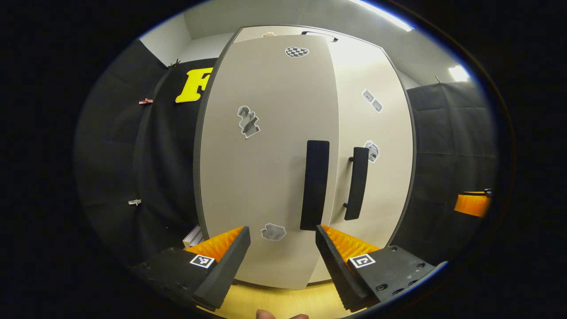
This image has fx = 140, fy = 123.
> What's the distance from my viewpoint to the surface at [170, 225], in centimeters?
~64 centimeters
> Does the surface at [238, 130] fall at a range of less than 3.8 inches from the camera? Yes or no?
No
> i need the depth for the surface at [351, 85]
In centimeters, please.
~22 centimeters
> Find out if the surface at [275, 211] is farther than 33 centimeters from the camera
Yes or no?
No
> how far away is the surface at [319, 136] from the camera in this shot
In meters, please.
~0.19 meters
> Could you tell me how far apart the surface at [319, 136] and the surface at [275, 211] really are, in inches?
~6 inches
